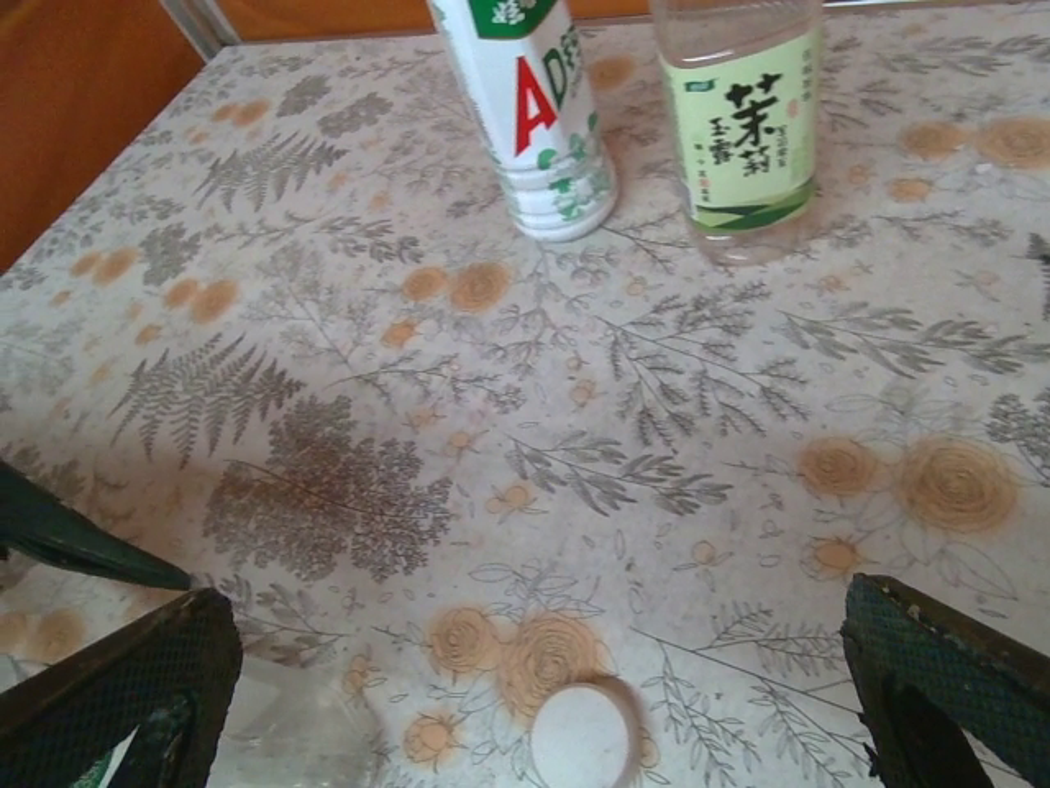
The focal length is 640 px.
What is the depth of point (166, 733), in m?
0.08
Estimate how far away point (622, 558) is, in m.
0.27
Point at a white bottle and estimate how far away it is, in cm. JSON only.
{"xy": [515, 48], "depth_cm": 28.1}
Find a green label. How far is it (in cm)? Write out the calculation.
Position in the image: (745, 110)
Edges: (679, 149), (815, 122)
Apparent span = √((815 − 679)² + (149 − 122)²) = 139 px
Physical span ≈ 5.5 cm
Depth = focal length × physical span / apparent span = 640 × 5.5 / 139 = 25.3 cm
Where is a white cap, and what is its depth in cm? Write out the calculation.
Position in the image: (584, 729)
Edges: (532, 736), (637, 736)
Apparent span = 637 − 532 = 105 px
Physical span ≈ 3.8 cm
Depth = focal length × physical span / apparent span = 640 × 3.8 / 105 = 23.2 cm
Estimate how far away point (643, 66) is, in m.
0.45
